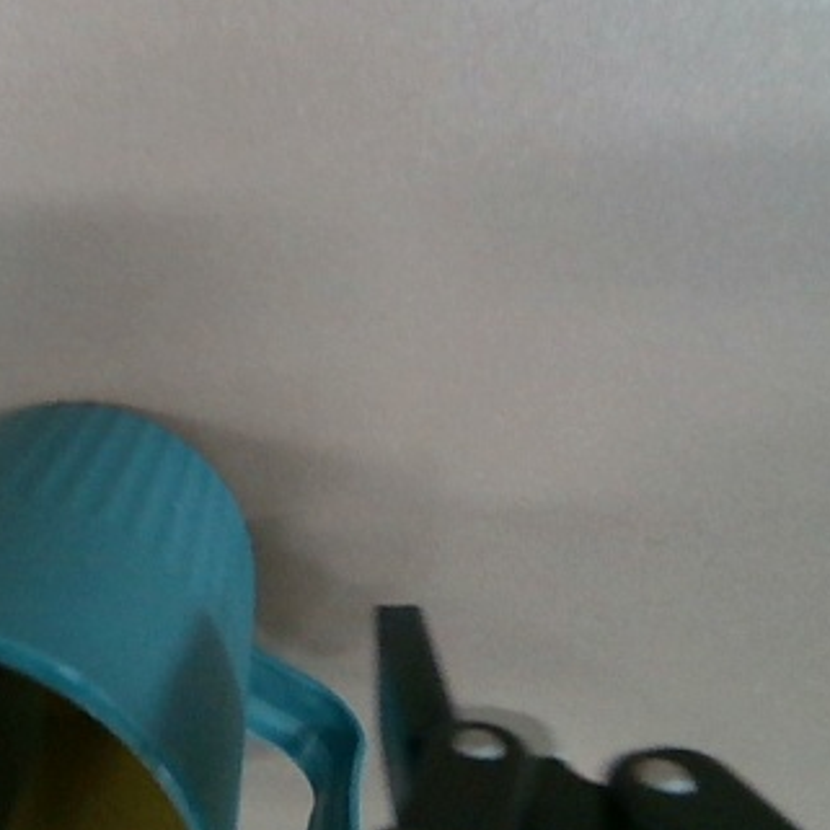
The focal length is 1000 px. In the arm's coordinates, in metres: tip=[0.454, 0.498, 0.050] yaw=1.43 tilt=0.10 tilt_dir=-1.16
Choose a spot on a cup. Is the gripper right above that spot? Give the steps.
Cup: pixel (37, 624)
Where the gripper would land: (232, 557)
Offset right in the picture ≈ -0.014 m
Offset up in the picture ≈ 0.026 m (measured parallel to the ground, though from here the point appears below the landing spot)
Picture right, in the arm's axes = (cos(yaw), sin(yaw)) = (cos(1.43), sin(1.43)) = (0.140, 0.990)
Picture up, in the arm's axes = (-sin(yaw), cos(yaw)) = (-0.990, 0.140)
Move = offset right × picture right + offset up × picture up = -0.014 × (0.140, 0.990) + 0.026 × (-0.990, 0.140) = (-0.028, -0.010) m
Goal = tip + move = (0.454, 0.498) + (-0.028, -0.010) = (0.426, 0.488) m
Distance to move = √((-0.028)² + (-0.010)²) = 0.030 m
Lined up (within 0.02 m)? 0.030 ≥ 0.02, so no
